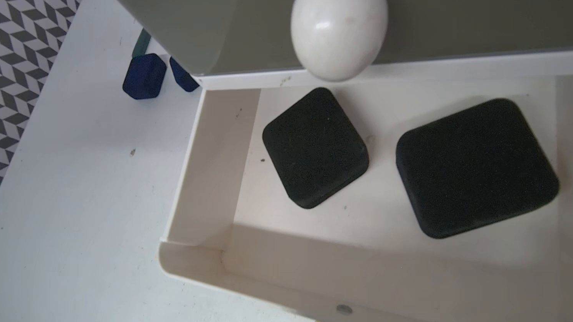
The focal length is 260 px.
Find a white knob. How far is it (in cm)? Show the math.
Position in the image: (340, 4)
Edge pixels: (291, 20), (387, 20)
Size in the image = 387 - 291 = 96 px
Physical size ≈ 2.7 cm
Depth = focal length · physical size / size in the image = 260 · 2.7 / 96 = 7.3 cm
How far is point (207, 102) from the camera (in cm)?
16.1
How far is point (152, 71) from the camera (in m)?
0.379
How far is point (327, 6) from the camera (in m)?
0.069
